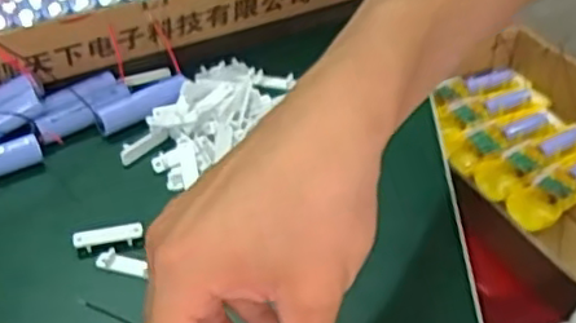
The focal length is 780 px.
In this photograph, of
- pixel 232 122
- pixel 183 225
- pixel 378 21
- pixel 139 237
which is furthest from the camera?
pixel 232 122

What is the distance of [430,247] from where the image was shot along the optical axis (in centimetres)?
39.3

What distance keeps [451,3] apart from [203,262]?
0.16 metres

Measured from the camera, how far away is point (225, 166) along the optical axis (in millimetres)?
297

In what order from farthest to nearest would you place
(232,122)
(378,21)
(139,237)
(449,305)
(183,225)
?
(232,122), (139,237), (449,305), (378,21), (183,225)

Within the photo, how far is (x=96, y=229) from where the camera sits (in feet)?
1.36

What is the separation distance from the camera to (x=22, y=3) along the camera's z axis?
1.640 feet

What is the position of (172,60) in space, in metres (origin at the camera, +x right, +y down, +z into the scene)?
(-0.082, -0.072, 0.551)

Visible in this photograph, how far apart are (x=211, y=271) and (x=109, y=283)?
136mm

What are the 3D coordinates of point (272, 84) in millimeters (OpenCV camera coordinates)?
(-11, -53, 533)

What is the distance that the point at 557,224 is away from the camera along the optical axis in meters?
0.82

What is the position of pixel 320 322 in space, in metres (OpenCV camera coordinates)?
(0.012, 0.060, 0.291)

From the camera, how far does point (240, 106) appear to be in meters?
0.49

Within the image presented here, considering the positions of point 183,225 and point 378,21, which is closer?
point 183,225

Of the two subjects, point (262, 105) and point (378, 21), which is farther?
point (262, 105)

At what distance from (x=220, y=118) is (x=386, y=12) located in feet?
0.58

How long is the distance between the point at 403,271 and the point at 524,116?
592 mm

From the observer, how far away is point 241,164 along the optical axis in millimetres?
294

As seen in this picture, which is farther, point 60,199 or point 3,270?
point 60,199

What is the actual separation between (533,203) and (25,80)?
551 mm

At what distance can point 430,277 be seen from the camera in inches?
15.21

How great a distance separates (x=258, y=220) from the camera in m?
0.28

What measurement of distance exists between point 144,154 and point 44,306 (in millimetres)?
125
